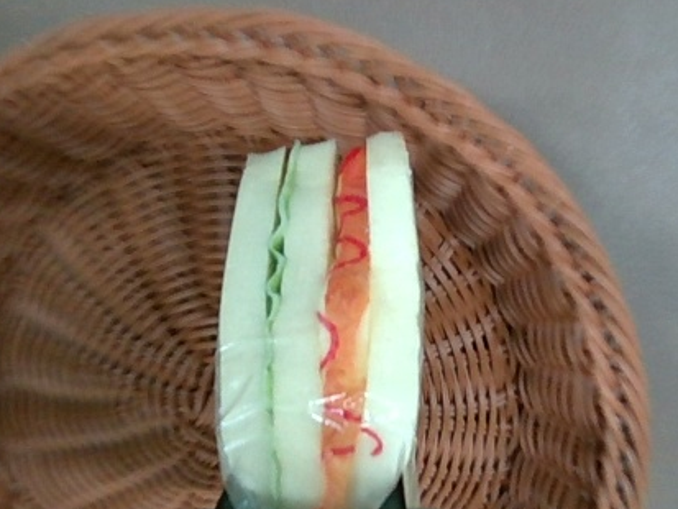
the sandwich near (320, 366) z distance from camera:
0.130 m
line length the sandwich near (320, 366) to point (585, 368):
0.117 m
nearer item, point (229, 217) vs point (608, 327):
point (608, 327)
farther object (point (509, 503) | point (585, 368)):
point (509, 503)
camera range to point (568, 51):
0.234 m
